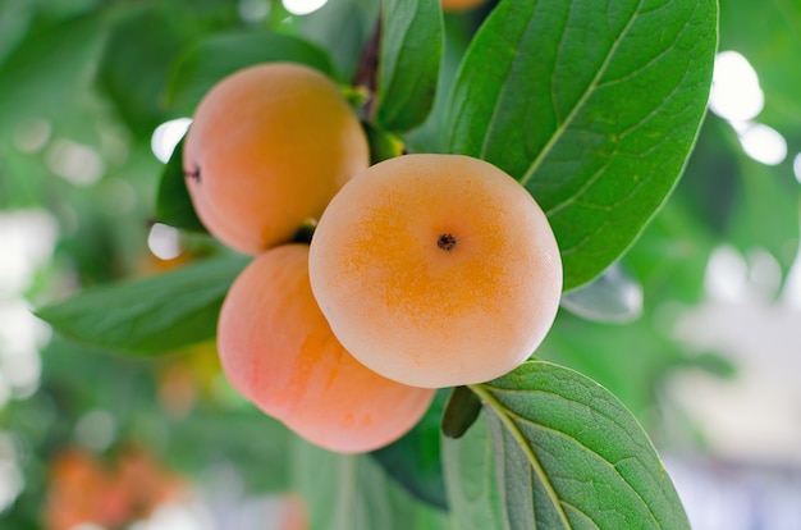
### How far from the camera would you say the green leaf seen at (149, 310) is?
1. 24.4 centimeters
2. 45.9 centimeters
2. 45.9 centimeters

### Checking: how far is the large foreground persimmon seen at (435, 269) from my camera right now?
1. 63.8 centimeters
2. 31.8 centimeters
2. 31.8 centimeters

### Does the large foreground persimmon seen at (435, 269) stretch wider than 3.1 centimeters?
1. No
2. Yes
2. Yes

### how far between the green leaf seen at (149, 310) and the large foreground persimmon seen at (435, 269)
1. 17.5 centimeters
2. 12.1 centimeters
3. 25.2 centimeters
1. 17.5 centimeters

